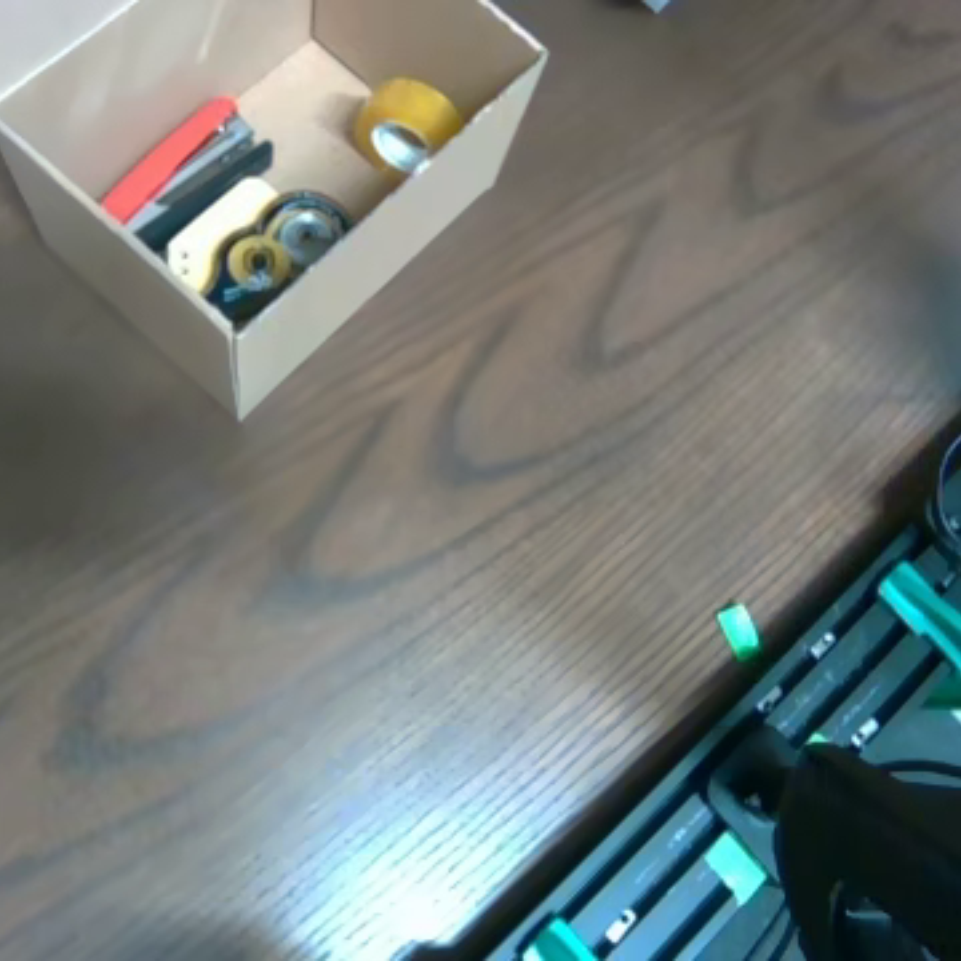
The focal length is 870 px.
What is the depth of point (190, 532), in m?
0.397
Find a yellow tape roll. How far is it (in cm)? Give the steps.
Position in the image: (407, 121)
Edge pixels: (369, 158), (437, 90)
Size in pixels = √((437 − 369)² + (158 − 90)²) = 96 px
True size ≈ 4.9 cm
Depth = focal length × true size / size in pixels = 870 × 4.9 / 96 = 44.4 cm
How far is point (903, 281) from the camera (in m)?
0.480
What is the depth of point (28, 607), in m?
0.381
